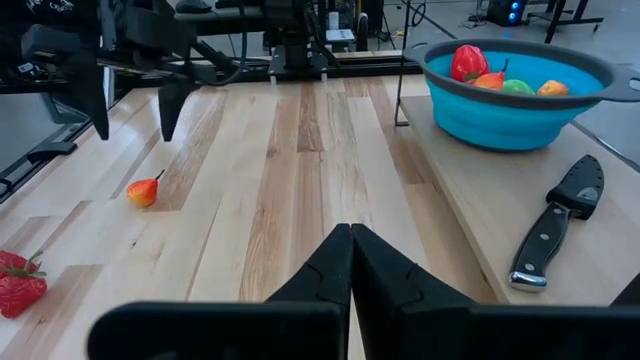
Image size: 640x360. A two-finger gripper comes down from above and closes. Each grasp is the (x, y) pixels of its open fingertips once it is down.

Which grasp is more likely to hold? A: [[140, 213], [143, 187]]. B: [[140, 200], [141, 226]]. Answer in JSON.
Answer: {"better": "A", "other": "finger_hits_object"}

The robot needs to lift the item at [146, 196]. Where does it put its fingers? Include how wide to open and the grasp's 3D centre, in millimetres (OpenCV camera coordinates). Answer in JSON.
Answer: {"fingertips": [[111, 207], [180, 187]], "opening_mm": 78, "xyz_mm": [-209, 18, 390]}

